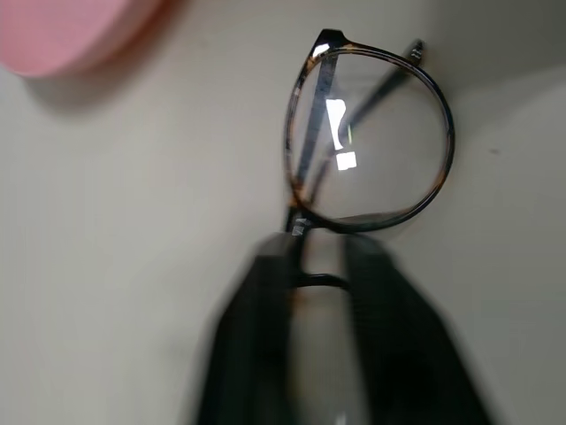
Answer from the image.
**Depth estimate for the spot at pixel (x=412, y=200), please.**
Depth: 10.3 cm.

**For the log: distance between the spot at pixel (x=376, y=173) and the spot at pixel (x=339, y=276)?**
roughly 3.4 cm

**Estimate depth: the spot at pixel (x=376, y=173).**
It's 10.8 cm away.

**Can you measure the spot at pixel (x=432, y=70) to the spot at pixel (x=420, y=220)?**
4.4 cm

**Which sits closer to the camera, the spot at pixel (x=339, y=276) or the spot at pixel (x=187, y=28), in this frame?**
Looks like the spot at pixel (x=339, y=276).

**What's the range from the camera to the spot at pixel (x=513, y=149)?**
It's roughly 9.0 cm from the lens.

